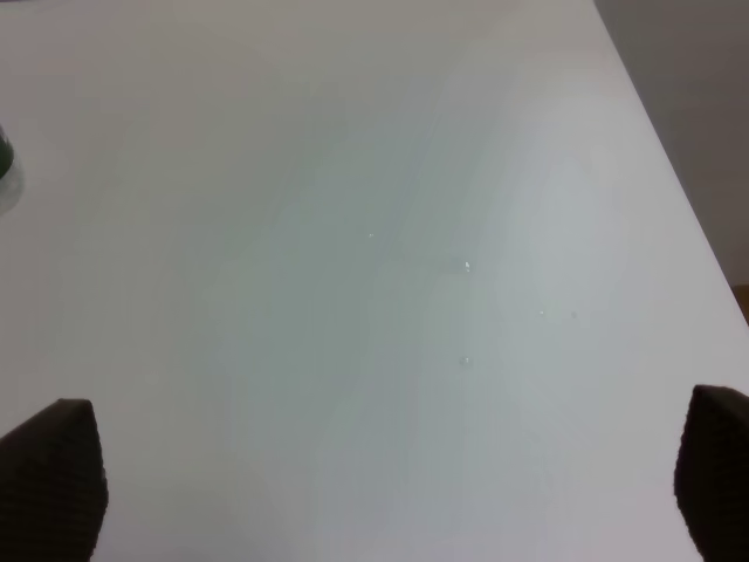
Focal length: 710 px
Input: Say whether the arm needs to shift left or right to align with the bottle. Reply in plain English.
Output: Confirmed: left.
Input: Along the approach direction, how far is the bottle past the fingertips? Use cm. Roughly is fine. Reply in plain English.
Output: The bottle: 34cm.
